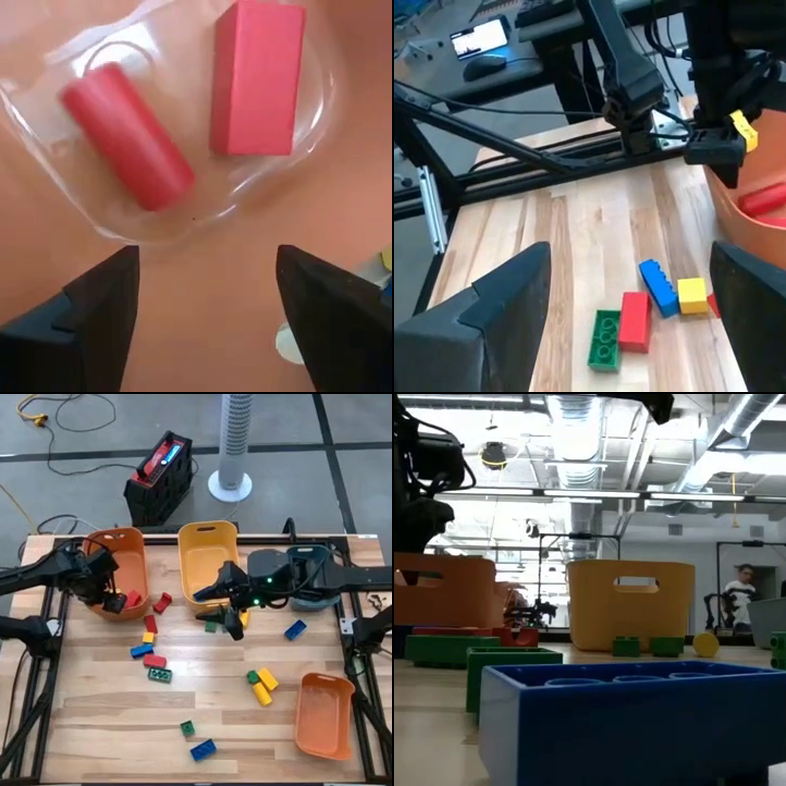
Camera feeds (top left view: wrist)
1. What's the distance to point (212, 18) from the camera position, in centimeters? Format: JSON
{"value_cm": 16.4}
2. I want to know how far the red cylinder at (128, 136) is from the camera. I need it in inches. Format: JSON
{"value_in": 5.3}
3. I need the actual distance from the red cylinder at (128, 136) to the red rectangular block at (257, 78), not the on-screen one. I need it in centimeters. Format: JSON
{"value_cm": 5.9}
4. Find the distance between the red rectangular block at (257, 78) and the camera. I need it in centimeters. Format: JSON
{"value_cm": 14.7}
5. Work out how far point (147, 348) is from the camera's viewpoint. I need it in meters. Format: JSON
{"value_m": 0.203}
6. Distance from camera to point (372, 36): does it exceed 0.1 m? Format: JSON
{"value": true}
